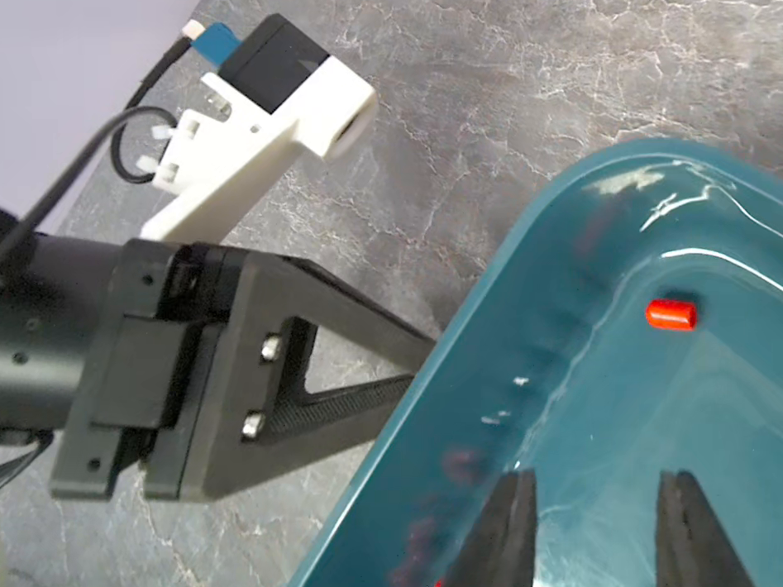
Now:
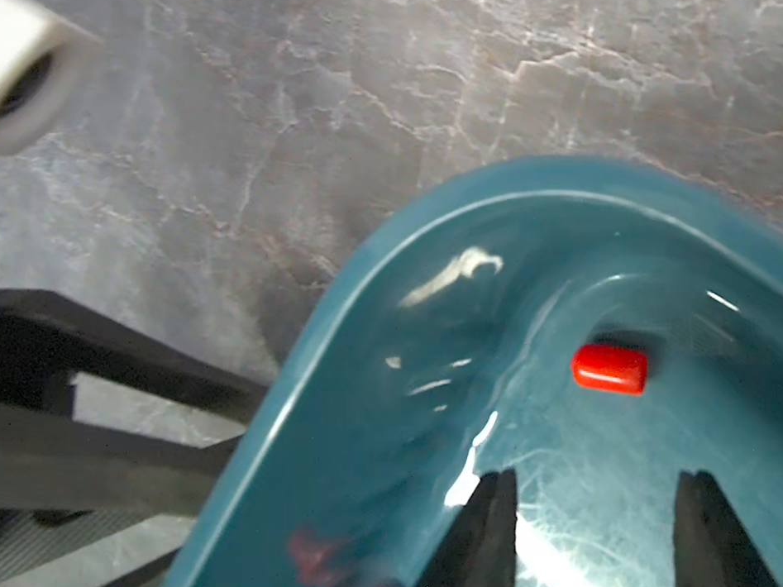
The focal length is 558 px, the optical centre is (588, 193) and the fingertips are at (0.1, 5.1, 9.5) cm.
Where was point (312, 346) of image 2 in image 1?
[493, 270]
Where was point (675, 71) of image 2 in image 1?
[716, 133]
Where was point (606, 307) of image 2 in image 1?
[669, 274]
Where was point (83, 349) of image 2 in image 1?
[341, 293]
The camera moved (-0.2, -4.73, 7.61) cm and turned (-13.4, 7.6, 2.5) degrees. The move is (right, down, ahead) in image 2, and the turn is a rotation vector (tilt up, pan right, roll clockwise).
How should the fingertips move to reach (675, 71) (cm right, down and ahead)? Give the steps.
Match in image 1: (716, 133)
Lens distortion: small
With the camera's turn undone = (716, 133) rotated by (13.4, -7.6, -2.5) degrees = (639, -7)
Disparity in y = -7 − 71 = -78 px
Pixels from centre = -7 − 193 = -200 px
Depth = (focal length × move down − pixels from centre × move ahead) / disparity = (558 × (-4.73) − (-200) × 7.61) / (-78) = (-2639.34 − (-1522)) / (-78) = -1117.34 / (-78) = 14.3 cm
Right of the camera ≈ 2.2 cm
Down from the camera ≈ -2.9 cm
Offset = (right, down, depth) − fingertips = (2.2, -2.9, 14.3) − (0.1, 5.1, 9.5) = (2.1, -8.0, 4.8) cm
Between the fingers? no
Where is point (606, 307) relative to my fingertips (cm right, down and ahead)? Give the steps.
Match in image 1: (669, 274)
Lens distortion: small
With the camera's turn undone = (669, 274) rotated by (13.4, -7.6, -2.5) degrees = (594, 141)
Disparity in y = 141 − 307 = -166 px
Pixels from centre = 141 − 193 = -52 px
Depth = (focal length × move down − pixels from centre × move ahead) / disparity = (558 × (-4.73) − (-52) × 7.61) / (-166) = (-2639.34 − (-395.72)) / (-166) = -2243.62 / (-166) = 13.5 cm
Right of the camera ≈ 0.4 cm
Down from the camera ≈ 2.6 cm
Offset = (right, down, depth) − fingertips = (0.4, 2.6, 13.5) − (0.1, 5.1, 9.5) = (0.3, -2.5, 4.0) cm
Between the fingers? no
